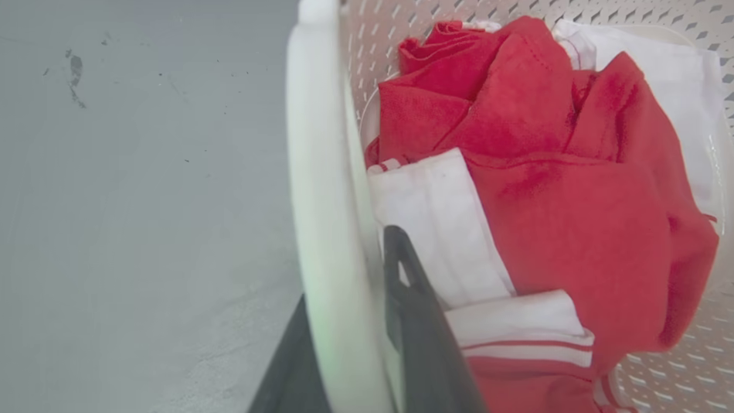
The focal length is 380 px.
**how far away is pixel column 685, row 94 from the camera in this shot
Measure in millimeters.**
242 mm

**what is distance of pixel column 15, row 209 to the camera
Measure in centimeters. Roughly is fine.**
24 cm

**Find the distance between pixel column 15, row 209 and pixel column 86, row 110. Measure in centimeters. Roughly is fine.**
8 cm

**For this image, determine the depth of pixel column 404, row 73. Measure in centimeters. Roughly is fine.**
22 cm

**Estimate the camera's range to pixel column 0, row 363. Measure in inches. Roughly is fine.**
9 in

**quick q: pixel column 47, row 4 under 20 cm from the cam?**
no

